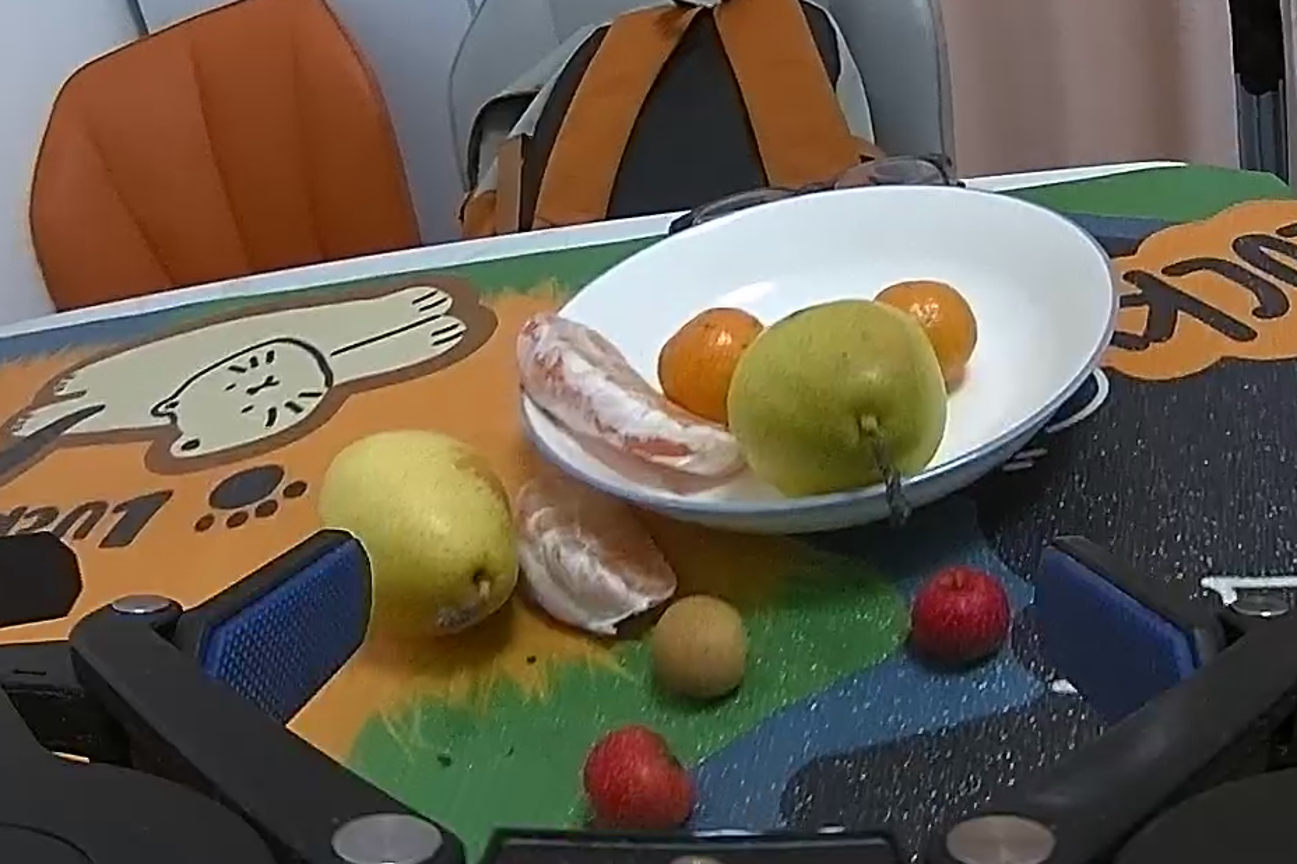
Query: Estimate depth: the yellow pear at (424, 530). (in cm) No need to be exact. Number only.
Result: 28
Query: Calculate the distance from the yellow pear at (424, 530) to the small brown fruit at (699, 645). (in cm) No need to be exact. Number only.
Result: 8
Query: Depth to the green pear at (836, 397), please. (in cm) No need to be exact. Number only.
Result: 26
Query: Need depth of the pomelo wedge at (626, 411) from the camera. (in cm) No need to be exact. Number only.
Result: 32
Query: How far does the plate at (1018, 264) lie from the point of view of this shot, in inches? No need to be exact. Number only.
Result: 15
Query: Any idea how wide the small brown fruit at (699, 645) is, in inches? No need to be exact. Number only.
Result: 1
